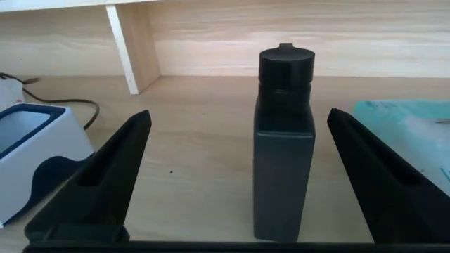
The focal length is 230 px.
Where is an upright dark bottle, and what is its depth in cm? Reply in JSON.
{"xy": [283, 161], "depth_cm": 13.1}
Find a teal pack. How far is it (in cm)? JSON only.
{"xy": [408, 119], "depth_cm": 19.5}
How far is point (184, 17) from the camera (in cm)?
45.5
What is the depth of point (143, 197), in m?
0.247
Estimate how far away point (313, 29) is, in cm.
41.0
